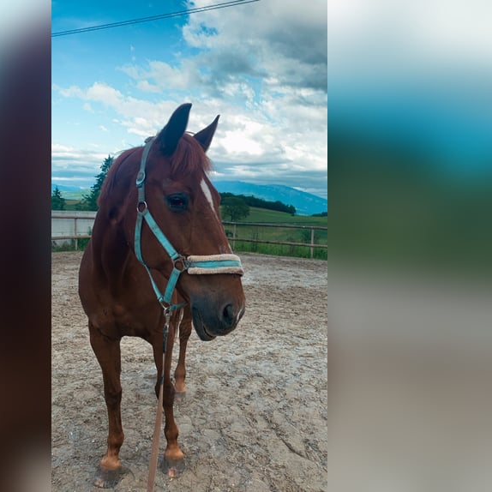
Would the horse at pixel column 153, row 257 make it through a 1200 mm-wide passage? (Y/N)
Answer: Y
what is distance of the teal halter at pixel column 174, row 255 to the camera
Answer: 162 cm from the camera.
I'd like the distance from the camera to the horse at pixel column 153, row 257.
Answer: I'd estimate 173 cm.
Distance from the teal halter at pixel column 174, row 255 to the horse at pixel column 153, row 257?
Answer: About 14 cm, straight-line.
